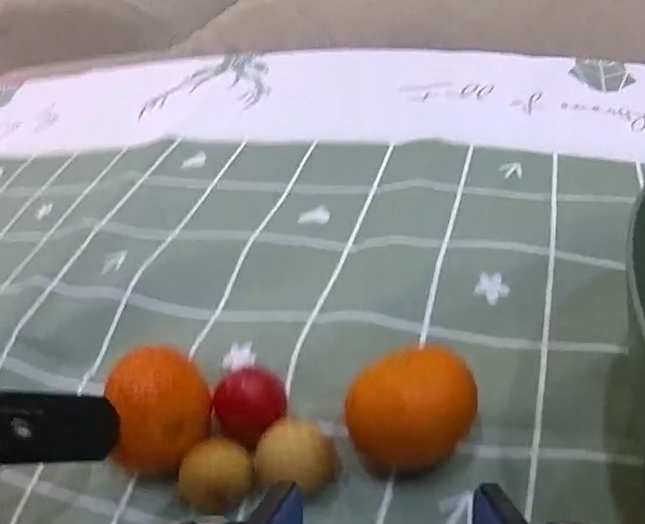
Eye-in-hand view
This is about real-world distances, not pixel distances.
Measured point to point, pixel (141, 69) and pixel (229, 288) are 14.0 inches apart.
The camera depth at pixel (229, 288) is 11.2 inches.
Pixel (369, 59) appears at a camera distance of 18.5 inches.
